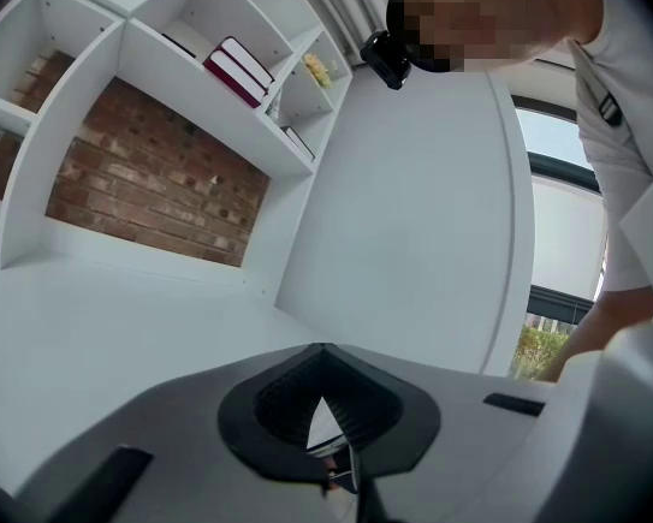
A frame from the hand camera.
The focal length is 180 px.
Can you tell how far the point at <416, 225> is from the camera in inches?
about 28.9 inches
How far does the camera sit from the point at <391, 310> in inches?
about 28.4 inches
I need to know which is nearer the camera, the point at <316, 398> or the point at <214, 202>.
the point at <316, 398>
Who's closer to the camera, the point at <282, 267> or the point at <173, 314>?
the point at <173, 314>
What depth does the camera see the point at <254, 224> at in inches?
about 31.4 inches
